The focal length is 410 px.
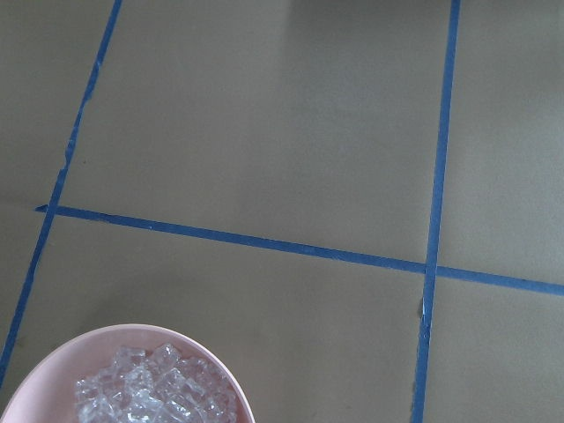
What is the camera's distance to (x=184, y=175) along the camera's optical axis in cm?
44.1

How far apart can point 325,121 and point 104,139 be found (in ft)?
0.813

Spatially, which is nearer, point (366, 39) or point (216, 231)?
point (216, 231)

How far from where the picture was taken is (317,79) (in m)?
0.459

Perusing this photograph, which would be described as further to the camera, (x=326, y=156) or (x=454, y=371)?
(x=326, y=156)

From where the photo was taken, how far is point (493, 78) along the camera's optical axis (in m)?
0.446

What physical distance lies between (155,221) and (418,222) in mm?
272

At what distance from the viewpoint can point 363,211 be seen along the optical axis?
42.0 cm

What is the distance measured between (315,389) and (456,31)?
1.367 ft

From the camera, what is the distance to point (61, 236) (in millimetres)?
433

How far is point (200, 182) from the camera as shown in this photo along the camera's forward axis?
0.438m

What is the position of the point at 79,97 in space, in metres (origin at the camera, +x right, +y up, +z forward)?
(-0.236, 0.131, 0.472)

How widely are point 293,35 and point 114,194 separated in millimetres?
271

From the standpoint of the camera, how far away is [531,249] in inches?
15.76

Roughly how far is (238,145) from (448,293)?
0.262m

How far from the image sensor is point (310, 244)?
0.415 m

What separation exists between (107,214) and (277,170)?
0.613 feet

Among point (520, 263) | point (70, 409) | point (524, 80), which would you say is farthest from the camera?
point (524, 80)

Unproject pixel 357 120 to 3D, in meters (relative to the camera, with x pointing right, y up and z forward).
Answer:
(0.081, 0.098, 0.444)

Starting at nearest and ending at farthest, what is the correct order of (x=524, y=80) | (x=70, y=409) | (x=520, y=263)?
(x=70, y=409) → (x=520, y=263) → (x=524, y=80)

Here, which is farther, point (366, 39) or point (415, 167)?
point (366, 39)

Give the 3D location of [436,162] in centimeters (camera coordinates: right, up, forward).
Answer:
(16.1, 5.0, 42.7)

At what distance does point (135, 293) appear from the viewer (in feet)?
1.357
